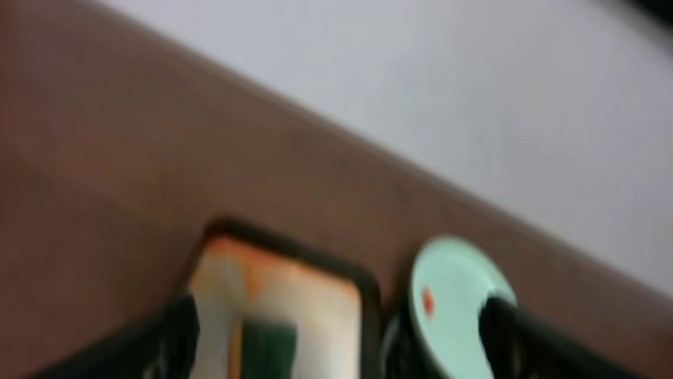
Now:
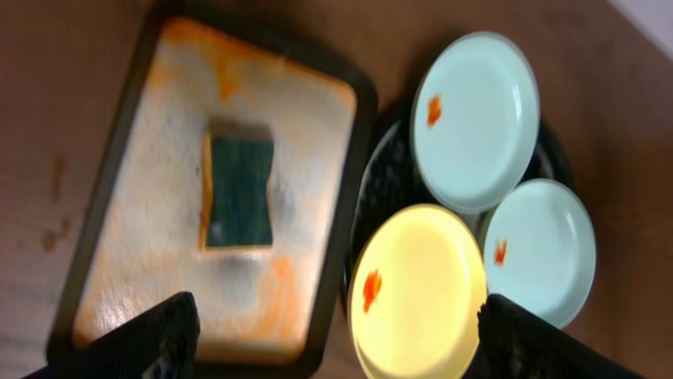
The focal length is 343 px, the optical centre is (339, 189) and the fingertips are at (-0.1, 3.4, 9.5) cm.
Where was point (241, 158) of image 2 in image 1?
[267, 348]
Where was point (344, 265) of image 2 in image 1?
out of view
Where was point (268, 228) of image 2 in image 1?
out of view
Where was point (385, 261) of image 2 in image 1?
out of view
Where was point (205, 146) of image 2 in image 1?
[235, 338]
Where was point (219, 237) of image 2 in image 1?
out of view
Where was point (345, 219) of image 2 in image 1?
out of view
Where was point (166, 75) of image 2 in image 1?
[204, 279]
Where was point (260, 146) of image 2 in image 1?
[284, 338]
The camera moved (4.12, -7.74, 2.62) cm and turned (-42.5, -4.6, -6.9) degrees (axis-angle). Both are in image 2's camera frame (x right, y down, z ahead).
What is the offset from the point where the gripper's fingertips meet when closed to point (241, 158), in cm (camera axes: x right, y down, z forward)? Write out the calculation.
In image 1: (267, 348)
Lens distortion: small
With the camera's turn undone = (267, 348) rotated by (42.5, 4.6, 6.9) degrees = (297, 72)
Parallax in y = 72 - 158 = -86 px
Pixels from centre = 72 - 189 = -117 px
Depth = (focal length × move down - pixels from centre × move ahead) / parallax = (343 × (-7.74) - (-117) × 2.62) / (-86) = (-2654.82 - (-306.54)) / (-86) = -2348.28 / (-86) = 27.3 cm
Right of the camera = (x - centre x) × depth / focal length = (241 - 339) × 27.3 / 343 = -7.8 cm
Down from the camera = (y - centre y) × depth / focal length = (158 - 189) × 27.3 / 343 = -2.5 cm
From the fingertips = (right, down, depth) - fingertips = (-7.8, -2.5, 27.3) - (-0.1, 3.4, 9.5) = (-7.7, -5.9, 17.8) cm
Would the fingertips close on that exact spot? no
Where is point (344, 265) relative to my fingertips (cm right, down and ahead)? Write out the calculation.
In image 1: out of view, so can't triangulate
Estimated depth ≈ 32.0 cm
Right of the camera = (x - centre x) × depth / focal length = (344 - 339) × 32.0 / 343 = 0.5 cm
Down from the camera = (y - centre y) × depth / focal length = (265 - 189) × 32.0 / 343 = 7.1 cm
From the fingertips = (right, down, depth) - fingertips = (0.5, 7.1, 32.0) - (-0.1, 3.4, 9.5) = (0.6, 3.7, 22.5) cm
Would the fingertips close on that exact spot? no
